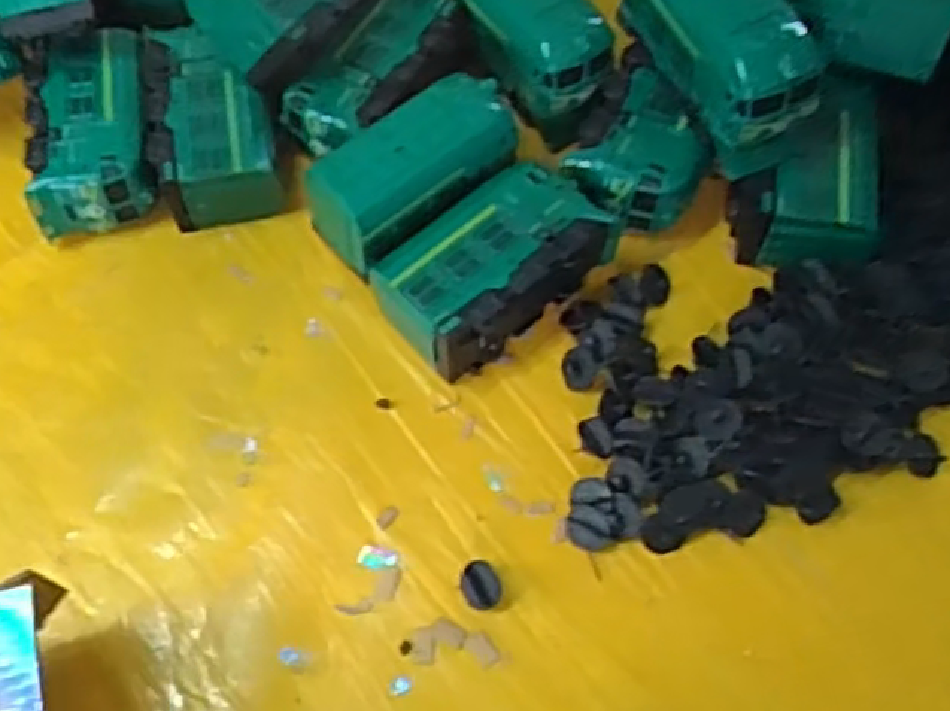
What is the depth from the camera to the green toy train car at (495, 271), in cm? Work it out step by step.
Edge pixels: (403, 335), (577, 186)
Actual size parallel to the image plane ≈ 9.6 cm
Apparent size = √((577 − 403)² + (335 − 186)²) = 229 px
Focal length ≈ 1030 px
Distance = focal length × actual size ÷ apparent size = 1030 × 9.6 ÷ 229 = 43.2 cm
